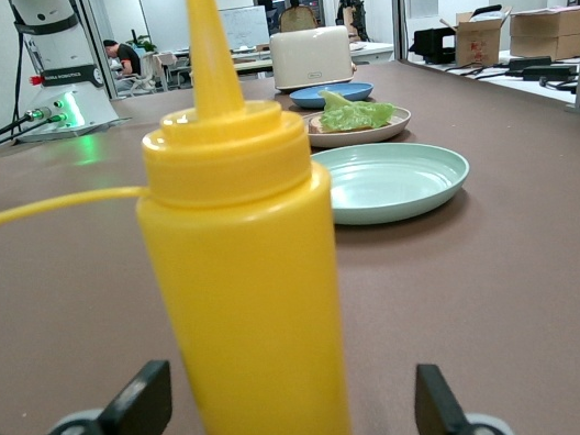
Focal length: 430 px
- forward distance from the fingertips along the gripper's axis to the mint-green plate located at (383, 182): 300 mm
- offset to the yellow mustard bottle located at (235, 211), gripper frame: left 12 mm, up 68 mm and back 49 mm
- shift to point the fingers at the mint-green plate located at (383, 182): right 77 mm and up 63 mm
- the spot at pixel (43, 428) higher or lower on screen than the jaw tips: lower
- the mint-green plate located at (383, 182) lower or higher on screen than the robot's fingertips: higher
